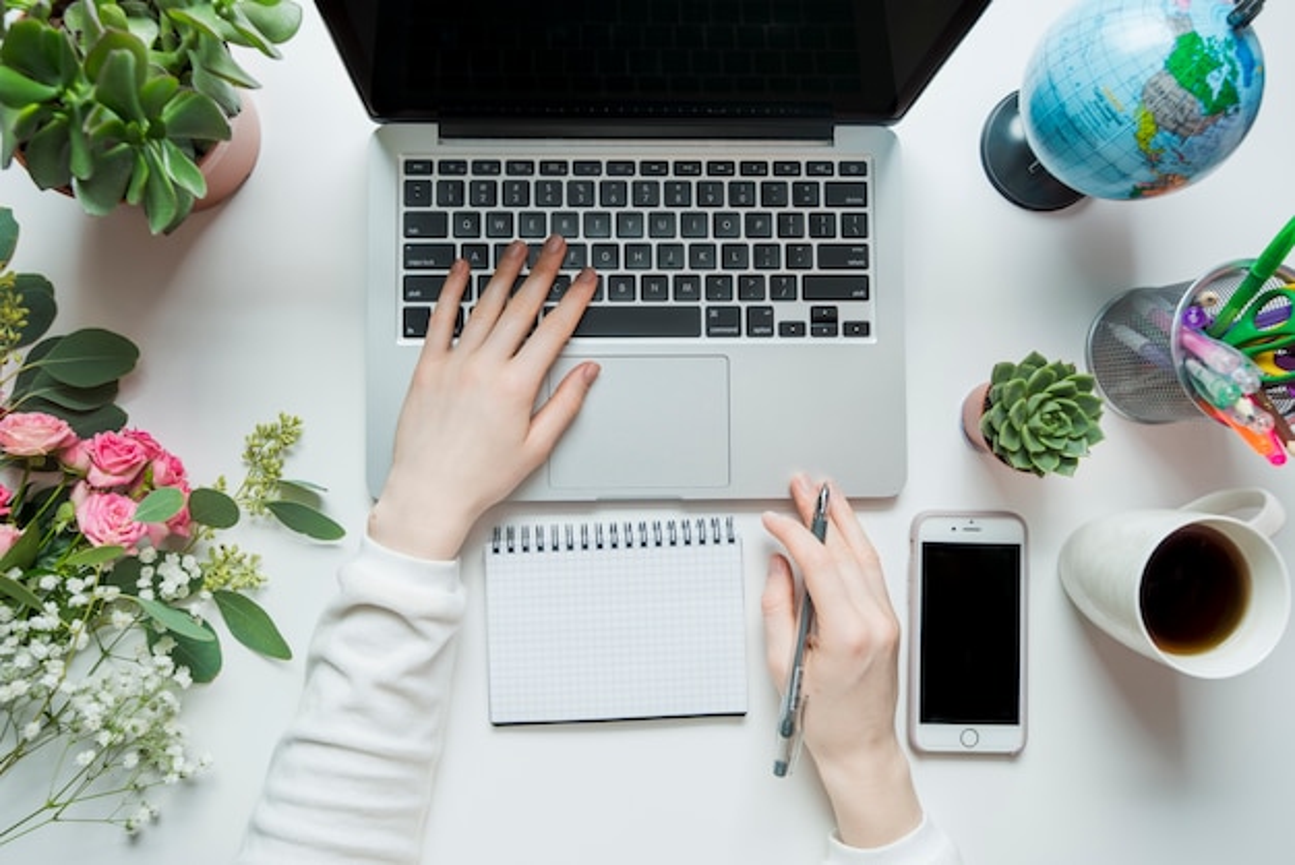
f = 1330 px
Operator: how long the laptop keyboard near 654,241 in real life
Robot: 26.3 centimetres
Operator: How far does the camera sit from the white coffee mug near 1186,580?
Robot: 73.9 centimetres
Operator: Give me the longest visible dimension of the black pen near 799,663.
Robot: 16.0 centimetres
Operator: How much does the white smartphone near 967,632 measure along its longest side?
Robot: 13.8 centimetres
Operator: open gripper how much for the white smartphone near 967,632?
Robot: 6.6 centimetres
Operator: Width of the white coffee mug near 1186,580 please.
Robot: 9.2 centimetres
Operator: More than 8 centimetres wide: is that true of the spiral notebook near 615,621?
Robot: yes
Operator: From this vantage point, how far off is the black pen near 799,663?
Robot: 73.1 centimetres
